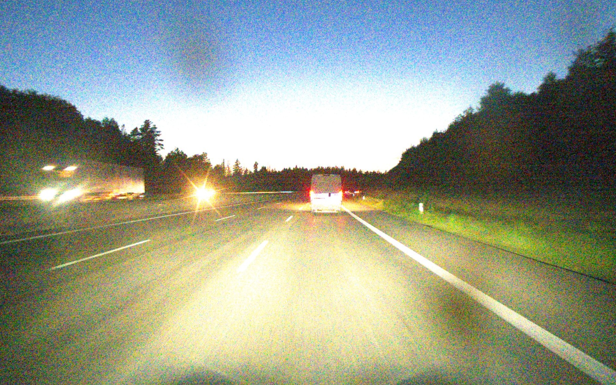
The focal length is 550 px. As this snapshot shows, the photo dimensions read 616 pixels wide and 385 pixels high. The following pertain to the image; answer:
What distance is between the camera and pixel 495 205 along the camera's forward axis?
25251 mm

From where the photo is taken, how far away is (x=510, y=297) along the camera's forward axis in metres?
8.23

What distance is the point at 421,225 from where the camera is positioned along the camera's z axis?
82.6 ft

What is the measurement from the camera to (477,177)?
39.6 metres

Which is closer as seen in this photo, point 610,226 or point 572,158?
point 610,226

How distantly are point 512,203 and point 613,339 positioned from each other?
1868 centimetres

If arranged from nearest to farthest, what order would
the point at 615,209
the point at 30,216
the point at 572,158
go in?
the point at 615,209, the point at 30,216, the point at 572,158

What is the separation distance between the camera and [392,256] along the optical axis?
13407 millimetres

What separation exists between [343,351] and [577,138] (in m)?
28.9

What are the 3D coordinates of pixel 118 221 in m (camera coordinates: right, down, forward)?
(-8.97, 1.30, 26.35)

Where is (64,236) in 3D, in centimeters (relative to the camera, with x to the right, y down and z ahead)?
(-788, 134, 1802)

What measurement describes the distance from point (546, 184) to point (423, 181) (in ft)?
130

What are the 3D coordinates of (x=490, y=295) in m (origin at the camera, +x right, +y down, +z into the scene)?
(2.74, 1.48, 8.30)

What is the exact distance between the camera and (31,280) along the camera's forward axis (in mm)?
9273

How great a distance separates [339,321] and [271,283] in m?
2.82

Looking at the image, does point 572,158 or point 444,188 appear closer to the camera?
point 572,158

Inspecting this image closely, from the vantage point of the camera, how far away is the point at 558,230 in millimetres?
15462

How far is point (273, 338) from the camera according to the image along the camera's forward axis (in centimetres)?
583

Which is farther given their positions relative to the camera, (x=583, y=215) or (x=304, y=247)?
(x=583, y=215)

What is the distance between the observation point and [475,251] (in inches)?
576

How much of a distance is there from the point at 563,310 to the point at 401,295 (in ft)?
7.30

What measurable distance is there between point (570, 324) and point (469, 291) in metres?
2.23

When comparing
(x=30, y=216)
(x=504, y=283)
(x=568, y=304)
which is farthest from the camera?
(x=30, y=216)
